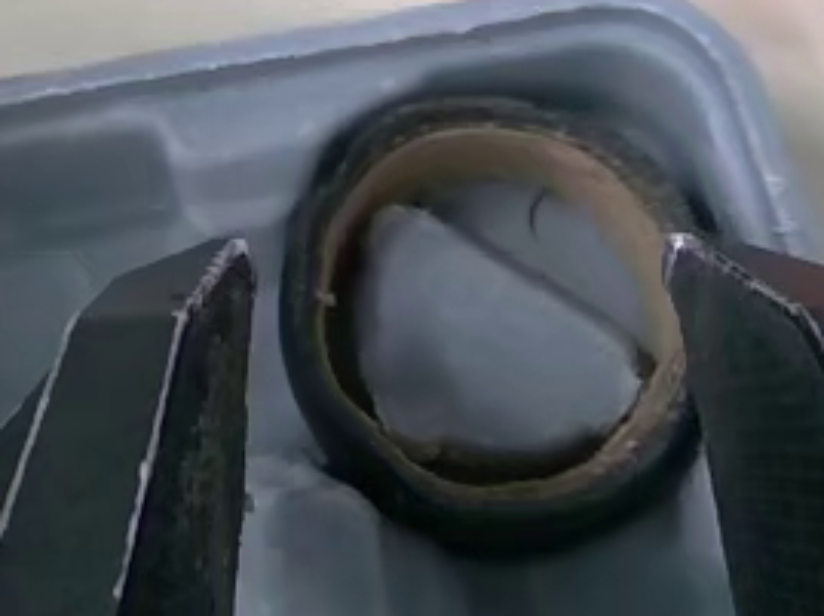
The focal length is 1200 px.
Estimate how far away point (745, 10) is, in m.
0.142
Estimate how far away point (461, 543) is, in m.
0.110
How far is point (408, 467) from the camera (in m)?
0.112
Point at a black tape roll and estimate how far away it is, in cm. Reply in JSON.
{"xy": [476, 498], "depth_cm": 11.0}
